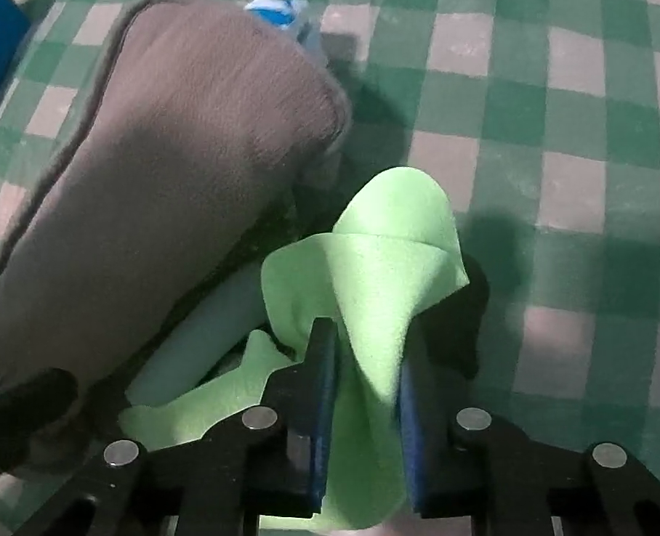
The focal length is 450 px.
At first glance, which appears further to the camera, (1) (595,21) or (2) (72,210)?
(1) (595,21)

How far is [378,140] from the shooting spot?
19.7 centimetres

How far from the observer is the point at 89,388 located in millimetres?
135

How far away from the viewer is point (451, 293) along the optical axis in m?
0.111

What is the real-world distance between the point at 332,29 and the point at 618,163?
0.519 ft

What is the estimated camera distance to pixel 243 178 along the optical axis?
14.0cm

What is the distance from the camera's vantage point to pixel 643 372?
0.147 m

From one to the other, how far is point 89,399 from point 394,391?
108 mm

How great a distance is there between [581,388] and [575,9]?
0.187 metres

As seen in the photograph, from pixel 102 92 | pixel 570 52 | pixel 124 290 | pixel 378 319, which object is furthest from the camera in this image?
pixel 570 52

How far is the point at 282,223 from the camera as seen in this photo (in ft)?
0.586

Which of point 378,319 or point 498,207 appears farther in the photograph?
point 498,207

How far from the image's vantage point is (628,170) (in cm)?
16.5

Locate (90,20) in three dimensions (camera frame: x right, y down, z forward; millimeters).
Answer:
(-172, -166, 246)

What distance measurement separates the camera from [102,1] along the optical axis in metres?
0.248

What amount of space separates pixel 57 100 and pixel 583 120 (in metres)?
0.304

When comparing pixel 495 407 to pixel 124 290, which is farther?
pixel 495 407

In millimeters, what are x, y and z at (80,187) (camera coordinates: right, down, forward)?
(-87, -26, 136)

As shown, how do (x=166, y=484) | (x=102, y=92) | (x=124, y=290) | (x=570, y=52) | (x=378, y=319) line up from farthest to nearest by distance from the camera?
(x=570, y=52), (x=102, y=92), (x=124, y=290), (x=378, y=319), (x=166, y=484)

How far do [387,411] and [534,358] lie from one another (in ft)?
0.278

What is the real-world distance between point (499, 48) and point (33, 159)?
0.906ft

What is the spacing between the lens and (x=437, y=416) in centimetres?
8.1

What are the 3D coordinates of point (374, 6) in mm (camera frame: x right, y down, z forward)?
(22, -137, 206)
